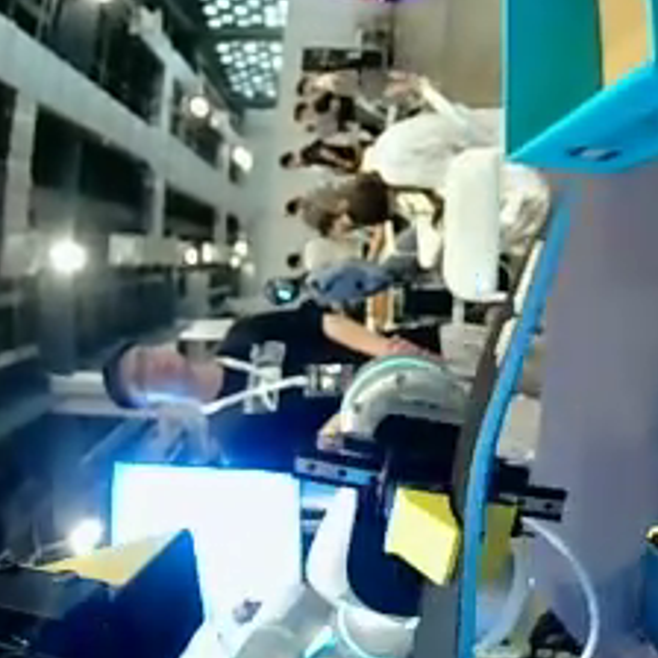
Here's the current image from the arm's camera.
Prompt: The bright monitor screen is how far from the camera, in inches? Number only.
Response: 73.0

